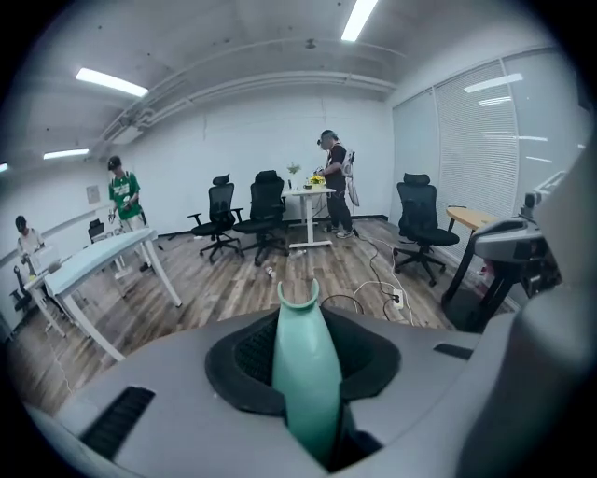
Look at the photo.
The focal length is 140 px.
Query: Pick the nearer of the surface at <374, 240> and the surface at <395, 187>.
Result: I'd say the surface at <374, 240>.
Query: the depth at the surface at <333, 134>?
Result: Roughly 1.72 m.
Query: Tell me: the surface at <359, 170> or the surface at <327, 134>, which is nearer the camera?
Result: The surface at <327, 134> sits closer.
